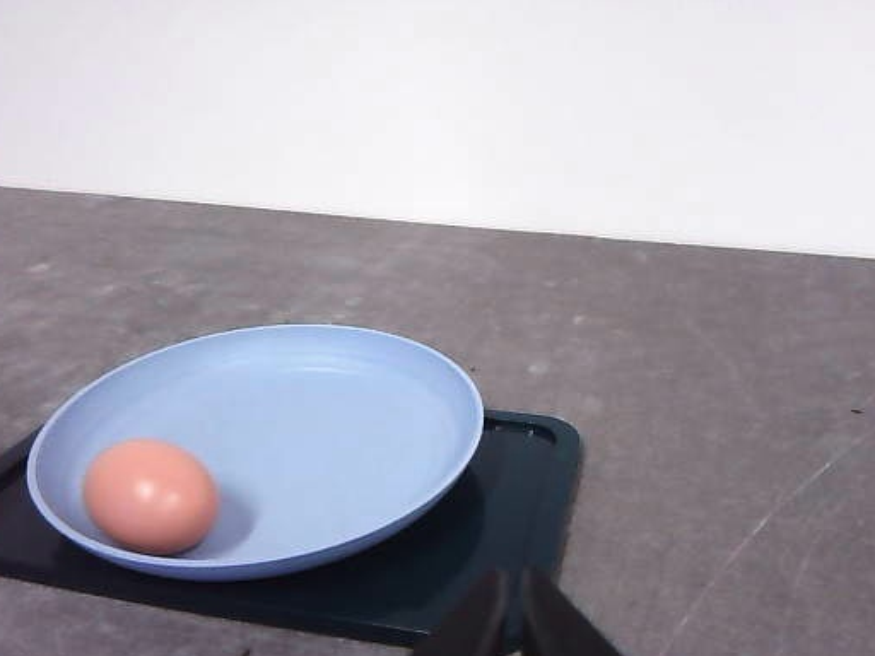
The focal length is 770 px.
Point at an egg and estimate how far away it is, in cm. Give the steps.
Position in the image: (147, 492)
Edge pixels: (104, 449), (197, 542)
Span in the image = sqrt((197 - 104)**2 + (542 - 449)**2) = 132 px
Actual span ~ 5.3 cm
Distance from the camera = focal length * actual span / span in the image = 770 * 5.3 / 132 = 30.9 cm
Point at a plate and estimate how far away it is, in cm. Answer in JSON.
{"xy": [330, 433], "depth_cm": 39.1}
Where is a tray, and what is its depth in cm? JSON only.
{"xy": [501, 518], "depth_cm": 34.7}
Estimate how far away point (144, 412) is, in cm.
39.2
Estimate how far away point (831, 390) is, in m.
0.47
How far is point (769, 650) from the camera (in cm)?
29.1
